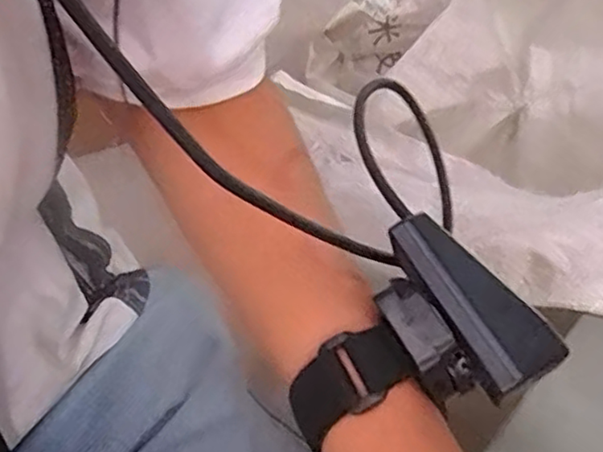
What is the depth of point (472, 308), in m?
0.21
